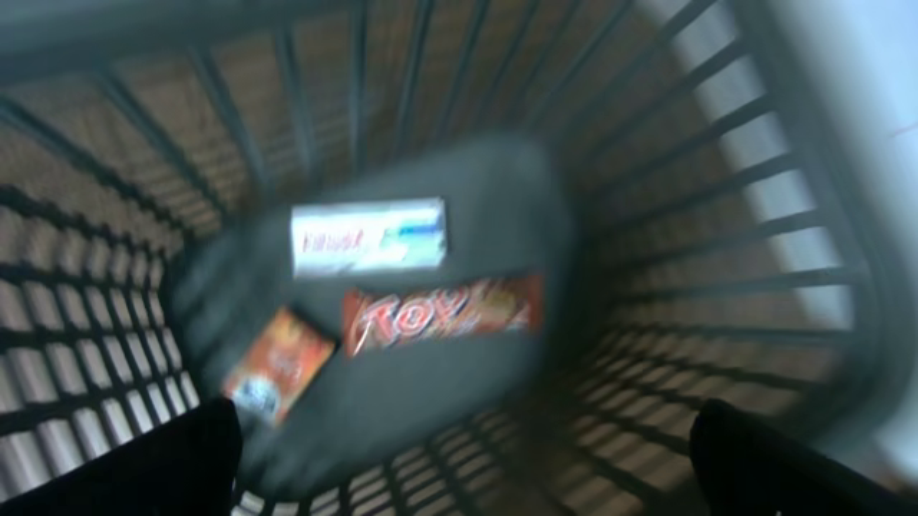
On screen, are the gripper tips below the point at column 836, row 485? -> No
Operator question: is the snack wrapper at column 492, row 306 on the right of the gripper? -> Yes
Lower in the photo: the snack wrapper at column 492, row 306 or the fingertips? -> The fingertips
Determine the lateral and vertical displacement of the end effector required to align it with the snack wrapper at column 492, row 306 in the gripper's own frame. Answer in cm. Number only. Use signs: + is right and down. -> [2.7, 14.9]
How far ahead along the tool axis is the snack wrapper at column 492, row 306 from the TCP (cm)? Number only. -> 28.4
